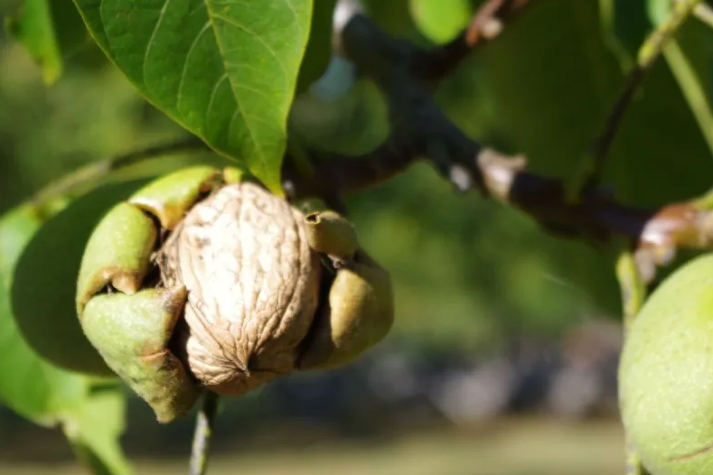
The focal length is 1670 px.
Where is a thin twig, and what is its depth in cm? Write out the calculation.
Position in the image: (109, 168)
Edge pixels: (30, 200), (199, 139)
Size in pixels = sqrt((199 - 30)**2 + (200 - 139)**2) = 180 px
Actual size ~ 3.9 cm
Depth = focal length * actual size / size in pixels = 1670 * 3.9 / 180 = 36.2 cm
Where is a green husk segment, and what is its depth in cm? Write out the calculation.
Position in the image: (143, 346)
Edge pixels: (114, 293), (181, 414)
Size in pixels = sqrt((181 - 114)**2 + (414 - 293)**2) = 138 px
Actual size ~ 2.4 cm
Depth = focal length * actual size / size in pixels = 1670 * 2.4 / 138 = 29.0 cm
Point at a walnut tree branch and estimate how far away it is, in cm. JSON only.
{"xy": [488, 162], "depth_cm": 36.1}
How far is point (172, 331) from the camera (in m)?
0.29
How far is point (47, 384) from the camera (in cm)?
38.2
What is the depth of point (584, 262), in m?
0.46
